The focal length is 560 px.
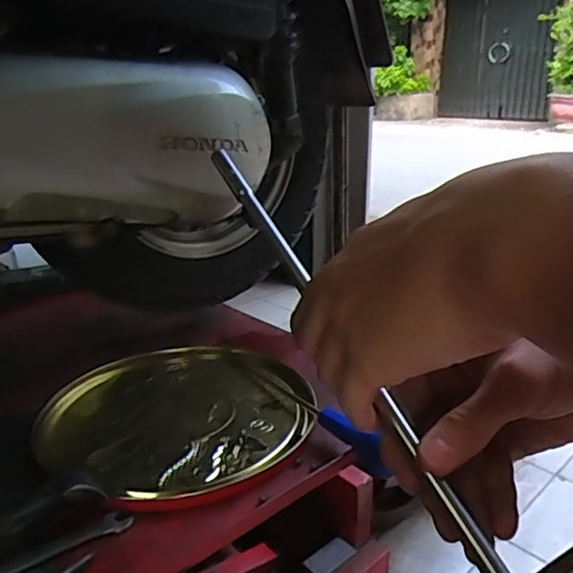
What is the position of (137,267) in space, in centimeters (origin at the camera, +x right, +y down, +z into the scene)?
(-17.5, -2.3, 65.8)

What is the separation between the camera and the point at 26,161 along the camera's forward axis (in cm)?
41.1

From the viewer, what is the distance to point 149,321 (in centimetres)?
76.2

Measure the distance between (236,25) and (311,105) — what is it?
31.5 centimetres

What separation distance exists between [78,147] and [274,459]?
30.1 cm

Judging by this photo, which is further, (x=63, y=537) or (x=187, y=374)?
(x=187, y=374)

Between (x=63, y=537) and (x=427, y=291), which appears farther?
(x=63, y=537)

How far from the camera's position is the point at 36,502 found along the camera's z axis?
404mm

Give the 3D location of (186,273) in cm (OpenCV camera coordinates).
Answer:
(-12.4, -1.6, 68.9)

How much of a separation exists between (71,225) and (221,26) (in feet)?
0.715

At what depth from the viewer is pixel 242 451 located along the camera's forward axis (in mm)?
492

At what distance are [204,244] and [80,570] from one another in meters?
0.402

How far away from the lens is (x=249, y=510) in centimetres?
43.2

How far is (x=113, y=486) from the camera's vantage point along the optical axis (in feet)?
1.468

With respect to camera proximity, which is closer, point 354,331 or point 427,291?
point 427,291

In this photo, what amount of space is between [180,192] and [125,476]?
0.244 metres

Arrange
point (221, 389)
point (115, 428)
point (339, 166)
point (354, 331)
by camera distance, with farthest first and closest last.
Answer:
point (339, 166)
point (221, 389)
point (115, 428)
point (354, 331)

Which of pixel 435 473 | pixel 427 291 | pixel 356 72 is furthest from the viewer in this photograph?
pixel 356 72

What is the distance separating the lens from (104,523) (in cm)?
41.7

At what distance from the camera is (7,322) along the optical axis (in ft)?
2.683

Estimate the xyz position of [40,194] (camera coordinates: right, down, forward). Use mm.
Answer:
(-184, -69, 418)

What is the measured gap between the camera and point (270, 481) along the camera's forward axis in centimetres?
45.6

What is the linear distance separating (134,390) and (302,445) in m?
0.205
